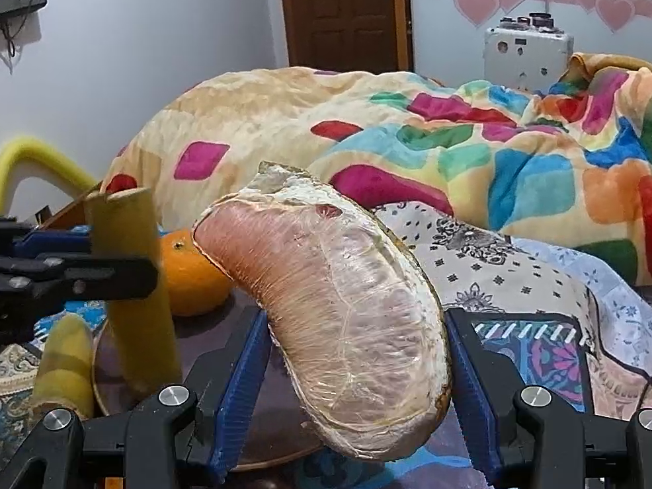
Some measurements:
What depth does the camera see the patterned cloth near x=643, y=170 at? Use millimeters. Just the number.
453

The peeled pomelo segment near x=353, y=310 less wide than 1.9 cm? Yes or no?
no

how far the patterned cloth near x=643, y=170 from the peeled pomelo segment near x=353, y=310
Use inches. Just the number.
21.0

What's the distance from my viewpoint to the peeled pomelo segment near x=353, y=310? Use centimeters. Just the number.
11.3

